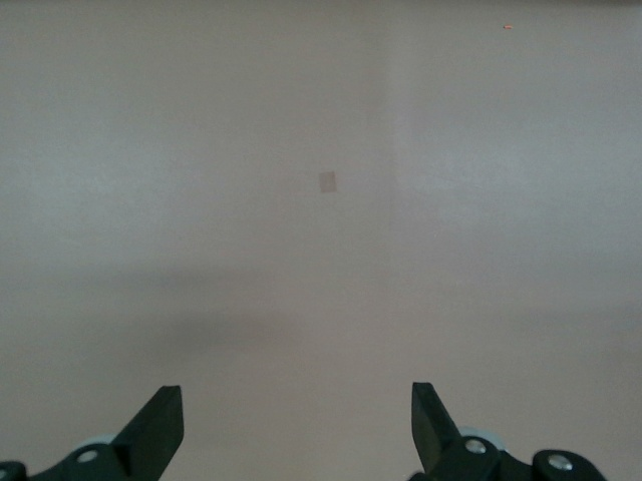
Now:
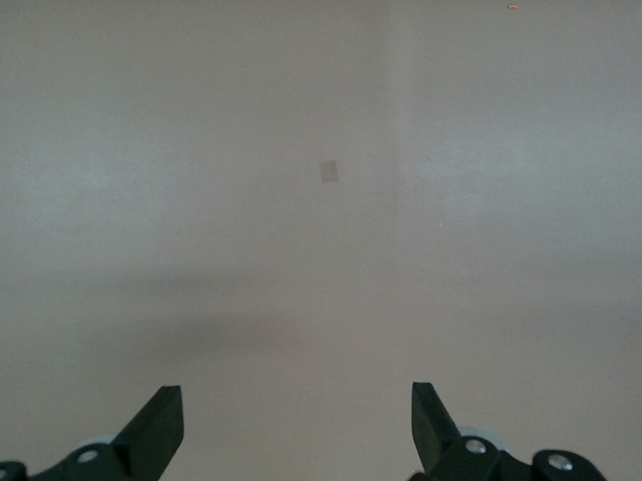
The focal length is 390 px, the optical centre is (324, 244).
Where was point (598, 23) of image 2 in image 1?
[590, 45]
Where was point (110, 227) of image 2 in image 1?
[114, 232]
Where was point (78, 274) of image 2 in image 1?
[81, 276]
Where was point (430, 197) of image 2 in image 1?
[426, 209]
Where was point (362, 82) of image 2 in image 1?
[362, 96]
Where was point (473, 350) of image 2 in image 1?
[465, 358]
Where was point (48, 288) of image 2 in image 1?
[52, 289]
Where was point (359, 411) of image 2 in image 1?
[352, 415]
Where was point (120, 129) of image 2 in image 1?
[126, 137]
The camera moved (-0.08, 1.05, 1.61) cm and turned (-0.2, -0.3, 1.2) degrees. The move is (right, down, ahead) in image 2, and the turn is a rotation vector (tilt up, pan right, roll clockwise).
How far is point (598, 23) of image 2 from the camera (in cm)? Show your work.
Match in image 1: (590, 45)
Lens distortion: small
With the camera's turn undone = (590, 45) rotated by (0.2, 0.3, -1.2) degrees = (589, 37)
Parallax in y = 37 − 23 = 14 px
Pixels from centre = 37 − 244 = -207 px
Depth = (focal length × move down − pixels from centre × move ahead) / parallax = (390 × 1.05 − (-207) × 1.61) / 14 = (409.5 − (-333.27)) / 14 = 742.77 / 14 = 53.1 cm
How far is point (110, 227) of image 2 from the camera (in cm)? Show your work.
Match in image 1: (114, 232)
Lens distortion: small
With the camera's turn undone = (114, 232) rotated by (0.2, 0.3, -1.2) degrees = (116, 235)
Parallax in y = 235 − 227 = 8 px, too small to triangulate
Depth ≈ 56.8 cm
